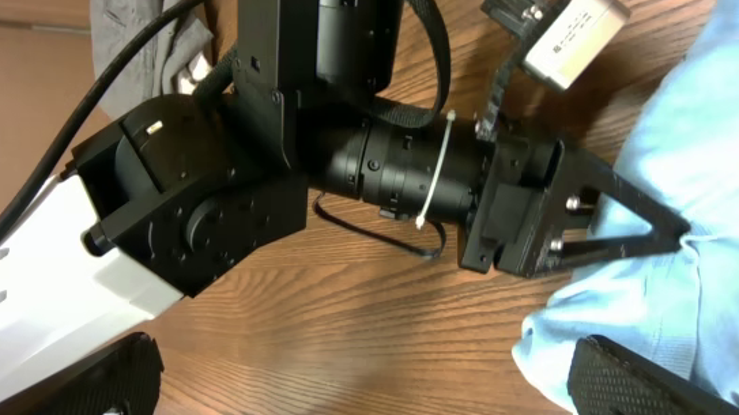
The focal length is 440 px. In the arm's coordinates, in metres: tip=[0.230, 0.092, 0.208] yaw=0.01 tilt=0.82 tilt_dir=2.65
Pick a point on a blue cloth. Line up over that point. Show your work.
Blue cloth: pixel (700, 306)
Where the gripper would land: (582, 258)
Gap right in the image ≈ 0.040 m
Gap up in the image ≈ -0.020 m
Image right, in the arm's axes = (cos(yaw), sin(yaw)) = (cos(0.01), sin(0.01)) = (1.000, 0.010)
Image up, in the arm's axes = (-sin(yaw), cos(yaw)) = (-0.010, 1.000)
Move = gap right × image right + gap up × image up = 0.040 × (1.000, 0.010) + (-0.020) × (-0.010, 1.000) = (0.040, -0.020) m
New position = tip + move = (0.230, 0.092) + (0.040, -0.020) = (0.270, 0.072) m
Length of the move = √(0.040² + (-0.020)²) = 0.045 m
Lined up already (within 0.02 m)? 0.045 ≥ 0.02, so no
